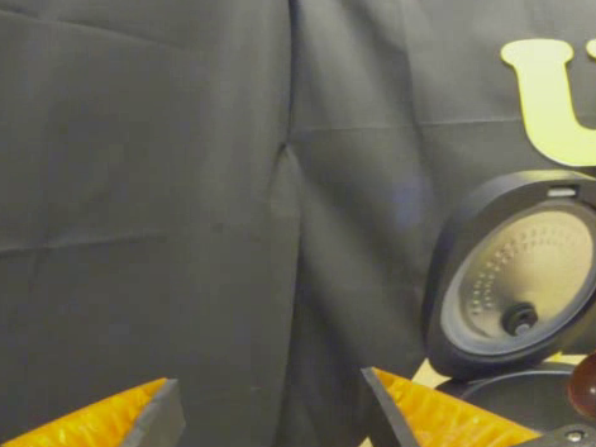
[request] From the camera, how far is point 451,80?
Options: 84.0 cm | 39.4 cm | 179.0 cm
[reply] 84.0 cm
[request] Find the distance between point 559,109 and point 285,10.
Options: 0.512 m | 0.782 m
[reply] 0.782 m
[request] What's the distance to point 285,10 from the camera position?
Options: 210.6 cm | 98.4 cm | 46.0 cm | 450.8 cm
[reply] 98.4 cm
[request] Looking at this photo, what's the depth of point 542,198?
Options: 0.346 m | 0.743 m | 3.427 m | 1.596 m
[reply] 0.346 m
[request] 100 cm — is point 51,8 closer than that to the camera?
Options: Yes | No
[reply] Yes
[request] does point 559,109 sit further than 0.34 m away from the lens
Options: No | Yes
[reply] Yes
